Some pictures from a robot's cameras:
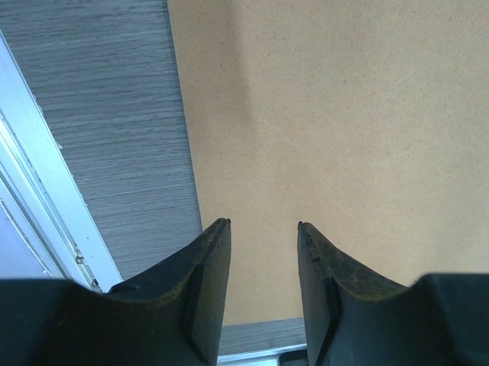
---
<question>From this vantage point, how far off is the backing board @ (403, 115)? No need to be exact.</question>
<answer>8 inches</answer>
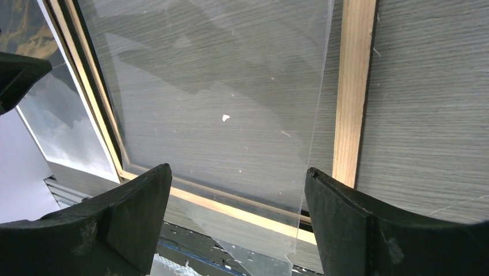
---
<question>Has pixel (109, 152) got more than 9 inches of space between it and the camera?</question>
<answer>Yes</answer>
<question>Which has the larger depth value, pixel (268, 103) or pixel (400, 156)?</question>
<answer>Pixel (268, 103)</answer>
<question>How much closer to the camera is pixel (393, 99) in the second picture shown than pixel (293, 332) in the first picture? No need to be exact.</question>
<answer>6 inches</answer>
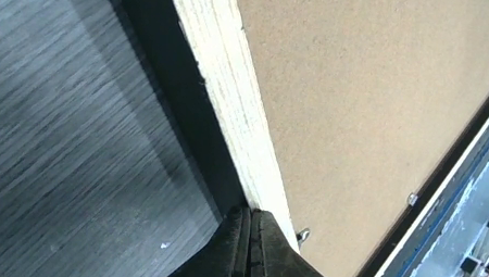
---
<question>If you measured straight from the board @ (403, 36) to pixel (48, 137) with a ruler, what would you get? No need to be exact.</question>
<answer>6 inches</answer>
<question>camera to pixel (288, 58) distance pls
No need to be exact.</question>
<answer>6 inches</answer>
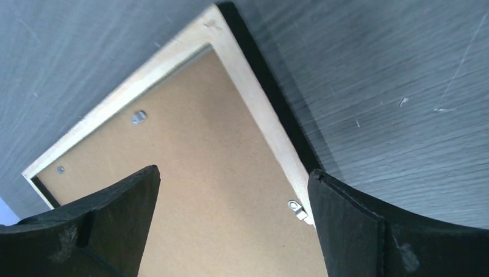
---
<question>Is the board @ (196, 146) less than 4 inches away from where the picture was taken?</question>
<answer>No</answer>
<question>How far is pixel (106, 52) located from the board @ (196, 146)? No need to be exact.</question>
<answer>4 inches</answer>
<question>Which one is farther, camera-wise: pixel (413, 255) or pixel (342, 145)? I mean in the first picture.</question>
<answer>Pixel (413, 255)</answer>
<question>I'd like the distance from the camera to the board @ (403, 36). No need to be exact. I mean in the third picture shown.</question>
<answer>8 inches</answer>
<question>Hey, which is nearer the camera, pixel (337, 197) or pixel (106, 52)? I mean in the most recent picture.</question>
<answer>Pixel (337, 197)</answer>
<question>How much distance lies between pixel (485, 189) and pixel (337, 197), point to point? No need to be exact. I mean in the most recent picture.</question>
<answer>4 inches</answer>
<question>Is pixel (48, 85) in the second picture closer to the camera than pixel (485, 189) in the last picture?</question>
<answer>No</answer>
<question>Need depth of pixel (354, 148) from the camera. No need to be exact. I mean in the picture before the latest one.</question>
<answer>9 inches</answer>
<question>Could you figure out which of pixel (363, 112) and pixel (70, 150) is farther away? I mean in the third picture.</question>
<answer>Pixel (363, 112)</answer>
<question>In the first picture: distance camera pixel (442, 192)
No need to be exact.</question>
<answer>9 inches</answer>
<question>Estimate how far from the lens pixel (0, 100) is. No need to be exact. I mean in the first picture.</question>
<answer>8 inches</answer>
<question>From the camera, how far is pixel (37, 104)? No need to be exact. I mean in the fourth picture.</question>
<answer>12 inches</answer>
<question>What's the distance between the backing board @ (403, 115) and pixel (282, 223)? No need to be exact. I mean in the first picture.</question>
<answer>4 inches</answer>
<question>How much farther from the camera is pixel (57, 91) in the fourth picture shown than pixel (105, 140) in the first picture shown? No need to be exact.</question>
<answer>3 inches</answer>
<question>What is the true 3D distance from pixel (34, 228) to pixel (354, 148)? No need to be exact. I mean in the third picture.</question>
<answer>6 inches</answer>
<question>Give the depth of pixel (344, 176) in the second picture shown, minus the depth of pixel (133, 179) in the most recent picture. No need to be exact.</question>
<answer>3 inches</answer>
